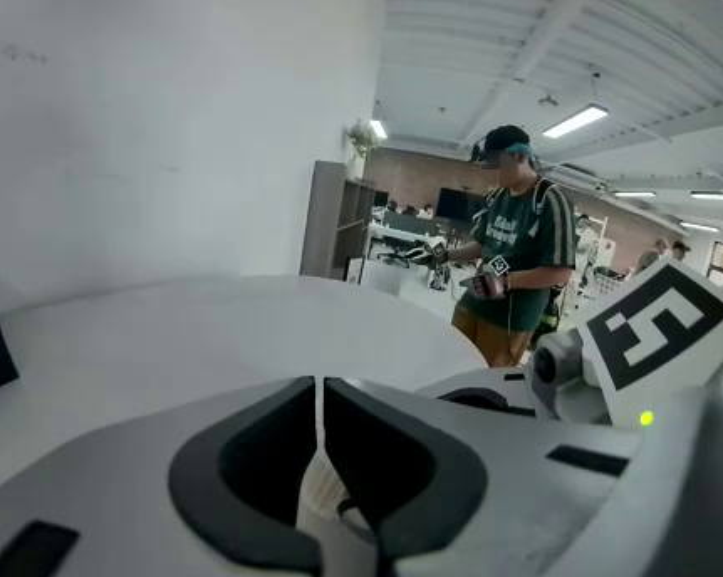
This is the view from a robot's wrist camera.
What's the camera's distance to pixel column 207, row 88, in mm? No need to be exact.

330 mm

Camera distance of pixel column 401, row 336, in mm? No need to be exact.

384 mm

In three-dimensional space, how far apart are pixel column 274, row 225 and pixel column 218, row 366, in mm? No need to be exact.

606 mm

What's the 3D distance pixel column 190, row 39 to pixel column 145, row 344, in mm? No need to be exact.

497 mm

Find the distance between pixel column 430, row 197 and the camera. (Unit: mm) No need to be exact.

4292 mm

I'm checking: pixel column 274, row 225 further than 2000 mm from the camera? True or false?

False

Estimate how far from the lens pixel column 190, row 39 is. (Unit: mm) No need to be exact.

246 mm

